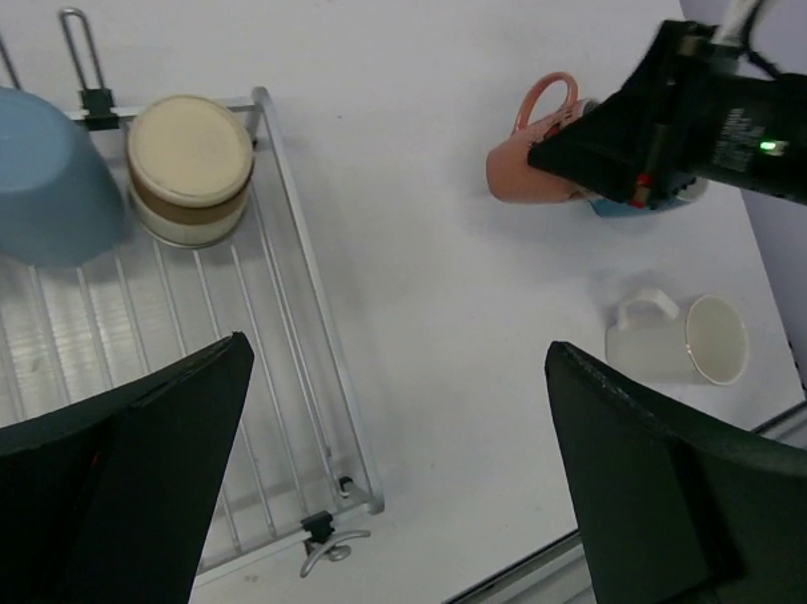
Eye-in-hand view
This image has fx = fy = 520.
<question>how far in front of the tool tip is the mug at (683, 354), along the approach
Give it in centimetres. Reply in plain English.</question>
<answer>To be level with the mug at (683, 354), the gripper must still advance 16.8 centimetres.</answer>
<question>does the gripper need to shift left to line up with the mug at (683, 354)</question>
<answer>nope</answer>
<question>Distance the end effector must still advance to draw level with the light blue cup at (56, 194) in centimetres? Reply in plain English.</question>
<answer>Counting only the direction the gripper points, the light blue cup at (56, 194) is ahead of the jaw tips by 10.7 centimetres.</answer>
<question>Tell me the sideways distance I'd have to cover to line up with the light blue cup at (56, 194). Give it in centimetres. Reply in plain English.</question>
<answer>The side-to-side move that centers the gripper on the light blue cup at (56, 194) is 16.8 centimetres left.</answer>
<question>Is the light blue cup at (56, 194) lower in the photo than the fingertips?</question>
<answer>Nope.</answer>
